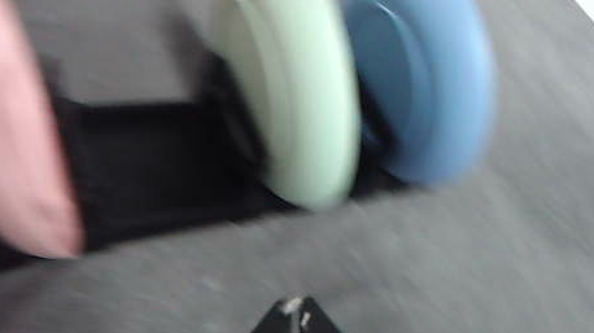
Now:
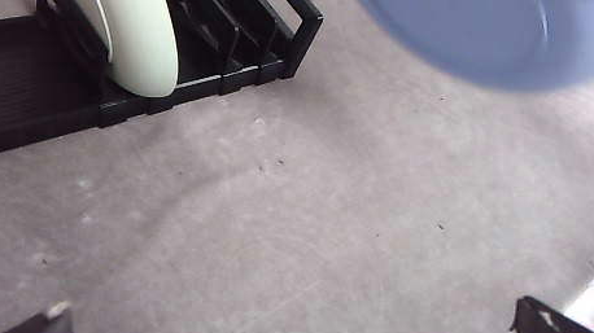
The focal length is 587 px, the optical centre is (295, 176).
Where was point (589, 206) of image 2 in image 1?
out of view
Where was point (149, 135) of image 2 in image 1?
[282, 239]
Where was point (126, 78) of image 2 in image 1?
[278, 180]
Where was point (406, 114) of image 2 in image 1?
[549, 250]
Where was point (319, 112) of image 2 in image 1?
[456, 235]
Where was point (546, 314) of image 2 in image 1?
on the gripper
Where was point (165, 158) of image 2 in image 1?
[295, 268]
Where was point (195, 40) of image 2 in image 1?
hidden
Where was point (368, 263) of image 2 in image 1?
out of view
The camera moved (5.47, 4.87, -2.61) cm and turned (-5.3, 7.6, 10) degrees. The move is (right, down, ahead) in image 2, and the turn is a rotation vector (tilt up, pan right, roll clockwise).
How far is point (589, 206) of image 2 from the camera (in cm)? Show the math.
In image 1: out of view, so can't triangulate
Estimated depth ≈ 67.7 cm
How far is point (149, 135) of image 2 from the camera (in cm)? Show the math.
In image 1: (282, 239)
Lens distortion: small
Without the rotation = (282, 239) rotated by (5.3, -7.6, -10) degrees = (211, 193)
Parallax in x = 211 − 149 = 62 px
Pixels from centre = 211 − 295 = -84 px
Depth = (focal length × move right − pixels from centre × move ahead) / parallax = (587 × 5.47 − (-84) × (-2.61)) / 62 = (3210.89 − 219.24) / 62 = 2991.65 / 62 = 48.3 cm
